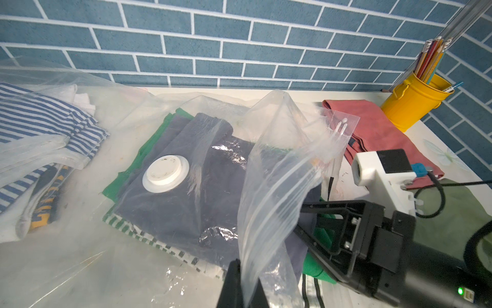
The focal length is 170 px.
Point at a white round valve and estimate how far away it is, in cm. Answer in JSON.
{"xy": [166, 172], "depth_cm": 23.2}
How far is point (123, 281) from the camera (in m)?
0.20
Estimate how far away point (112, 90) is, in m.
0.36
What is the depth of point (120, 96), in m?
0.36
